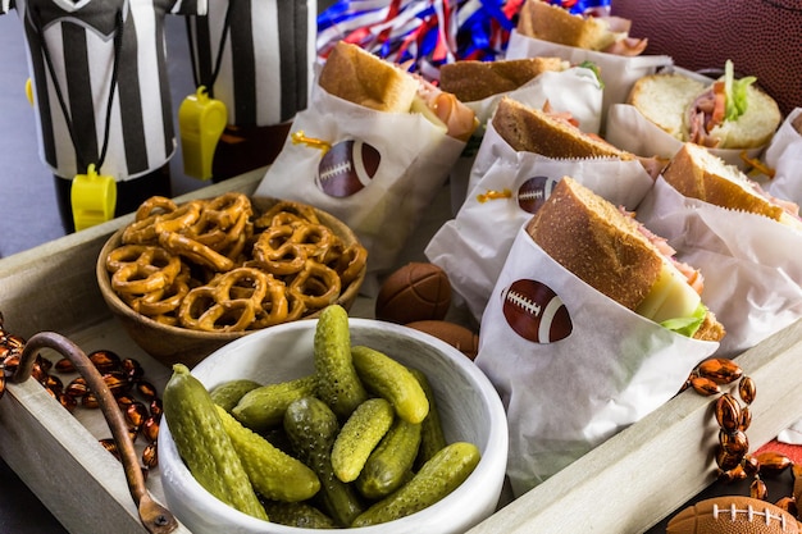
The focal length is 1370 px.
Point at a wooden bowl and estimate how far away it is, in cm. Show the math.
Pixel: (190, 338)
Edge pixels: (123, 325), (356, 241)
Size in the image = sqrt((356 - 123)^2 + (325 - 241)^2) = 248 px
Actual size ≈ 13.5 cm
Distance from the camera = focal length * actual size / size in the image = 1370 * 13.5 / 248 = 74.6 cm
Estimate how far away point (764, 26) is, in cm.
89.8
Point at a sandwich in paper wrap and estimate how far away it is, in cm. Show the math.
Pixel: (581, 338)
Edge pixels: (552, 474), (598, 197)
Size in the image = sqrt((598 - 552)^2 + (474 - 197)^2) = 281 px
Actual size ≈ 14.1 cm
Distance from the camera = focal length * actual size / size in the image = 1370 * 14.1 / 281 = 68.7 cm
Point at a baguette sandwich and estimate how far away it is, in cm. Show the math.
Pixel: (623, 259)
Edge pixels: (546, 202), (723, 336)
Size in the image = sqrt((723 - 546)^2 + (336 - 202)^2) = 222 px
Actual size ≈ 11.1 cm
Distance from the camera = focal length * actual size / size in the image = 1370 * 11.1 / 222 = 68.5 cm
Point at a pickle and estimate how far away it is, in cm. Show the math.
Pixel: (206, 443)
Edge pixels: (173, 365), (254, 516)
Size in the image = sqrt((254 - 173)^2 + (516 - 365)^2) = 171 px
Actual size ≈ 7.8 cm
Distance from the camera = focal length * actual size / size in the image = 1370 * 7.8 / 171 = 62.5 cm
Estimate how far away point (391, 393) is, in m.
0.664
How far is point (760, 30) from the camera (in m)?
0.900
